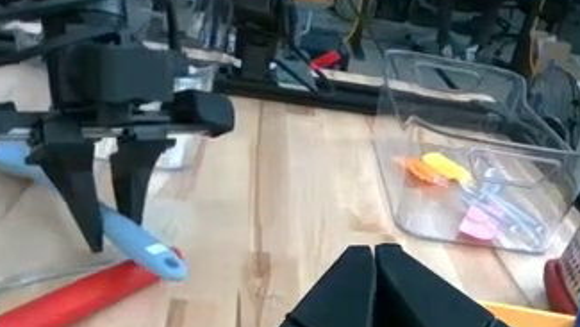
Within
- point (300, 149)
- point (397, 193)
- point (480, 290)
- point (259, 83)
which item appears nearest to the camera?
point (480, 290)

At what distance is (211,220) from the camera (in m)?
0.48

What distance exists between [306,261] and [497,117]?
1.350 ft

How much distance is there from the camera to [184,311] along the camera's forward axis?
378 millimetres

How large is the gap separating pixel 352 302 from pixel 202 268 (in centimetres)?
35.3

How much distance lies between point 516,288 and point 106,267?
12.37 inches

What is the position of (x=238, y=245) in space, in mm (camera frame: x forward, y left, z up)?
(455, 39, -64)

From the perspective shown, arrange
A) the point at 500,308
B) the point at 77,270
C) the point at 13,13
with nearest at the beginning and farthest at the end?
the point at 500,308, the point at 13,13, the point at 77,270

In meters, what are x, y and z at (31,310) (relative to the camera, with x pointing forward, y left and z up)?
(0.332, 0.144, -0.082)

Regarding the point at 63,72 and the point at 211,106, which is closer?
the point at 63,72

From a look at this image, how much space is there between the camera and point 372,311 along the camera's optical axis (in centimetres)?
7.9

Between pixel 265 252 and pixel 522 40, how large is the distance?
134.52 inches

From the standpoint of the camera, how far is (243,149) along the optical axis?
2.015 ft

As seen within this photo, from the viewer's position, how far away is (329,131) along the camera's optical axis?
69.7cm

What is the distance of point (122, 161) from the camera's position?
0.40 metres

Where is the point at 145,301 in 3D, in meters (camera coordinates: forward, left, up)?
(0.382, 0.093, -0.089)

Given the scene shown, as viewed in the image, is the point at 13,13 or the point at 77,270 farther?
the point at 77,270

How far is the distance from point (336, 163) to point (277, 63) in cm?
23.6

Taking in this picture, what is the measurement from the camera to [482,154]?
463 millimetres

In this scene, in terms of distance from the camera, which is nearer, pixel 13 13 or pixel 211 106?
pixel 13 13

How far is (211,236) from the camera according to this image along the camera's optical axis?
0.46 metres

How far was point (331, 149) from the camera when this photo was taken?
2.131 feet

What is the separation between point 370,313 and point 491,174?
425 mm
